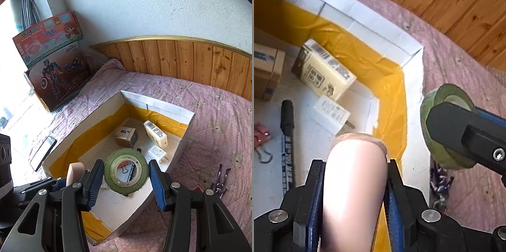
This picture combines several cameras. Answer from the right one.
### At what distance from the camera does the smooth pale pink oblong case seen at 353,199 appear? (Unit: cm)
Roughly 8.6 cm.

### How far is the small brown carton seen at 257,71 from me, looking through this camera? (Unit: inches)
The small brown carton seen at 257,71 sits about 9.8 in away.

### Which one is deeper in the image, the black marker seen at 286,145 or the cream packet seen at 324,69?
I'd go with the cream packet.

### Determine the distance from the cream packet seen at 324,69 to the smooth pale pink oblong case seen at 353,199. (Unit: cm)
Straight line: 22.5 cm.

